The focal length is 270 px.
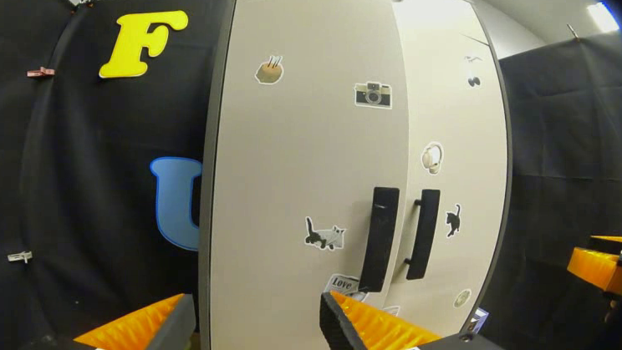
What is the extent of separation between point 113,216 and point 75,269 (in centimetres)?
27.8

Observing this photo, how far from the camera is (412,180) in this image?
0.370 meters

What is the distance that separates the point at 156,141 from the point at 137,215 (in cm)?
27.4

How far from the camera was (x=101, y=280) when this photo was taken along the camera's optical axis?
0.618 metres

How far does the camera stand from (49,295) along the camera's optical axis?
0.488m

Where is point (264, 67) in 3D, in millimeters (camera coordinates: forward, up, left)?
(340, 170, 59)

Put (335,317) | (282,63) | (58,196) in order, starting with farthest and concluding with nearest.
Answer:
(58,196) → (282,63) → (335,317)

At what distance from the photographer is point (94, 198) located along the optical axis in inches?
24.41

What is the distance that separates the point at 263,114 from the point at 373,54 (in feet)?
0.621

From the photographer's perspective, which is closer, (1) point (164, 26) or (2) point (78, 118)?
(2) point (78, 118)

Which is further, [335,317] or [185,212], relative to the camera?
[185,212]

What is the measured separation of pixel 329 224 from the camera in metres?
0.341

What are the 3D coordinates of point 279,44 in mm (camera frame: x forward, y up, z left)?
(342, 213, 37)

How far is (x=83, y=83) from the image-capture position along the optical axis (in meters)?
0.615

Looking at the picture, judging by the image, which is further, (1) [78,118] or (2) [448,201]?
(1) [78,118]

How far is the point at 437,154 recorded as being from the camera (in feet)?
1.246

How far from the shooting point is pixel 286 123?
1.114 feet

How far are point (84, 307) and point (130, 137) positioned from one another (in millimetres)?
726

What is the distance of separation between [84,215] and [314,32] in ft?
2.799

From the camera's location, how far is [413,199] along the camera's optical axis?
36.9 centimetres

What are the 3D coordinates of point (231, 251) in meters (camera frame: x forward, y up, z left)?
(0.336, -0.118, 0.103)

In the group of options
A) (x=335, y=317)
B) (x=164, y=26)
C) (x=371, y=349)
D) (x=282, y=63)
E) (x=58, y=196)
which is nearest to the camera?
(x=371, y=349)

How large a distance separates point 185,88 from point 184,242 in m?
0.564
